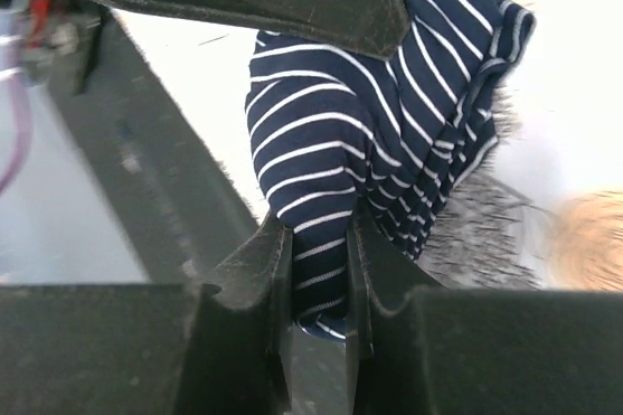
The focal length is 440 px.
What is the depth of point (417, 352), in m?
0.039
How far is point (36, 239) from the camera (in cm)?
42.0
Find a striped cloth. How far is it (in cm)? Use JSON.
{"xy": [346, 125], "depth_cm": 11.3}
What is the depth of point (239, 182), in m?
0.205
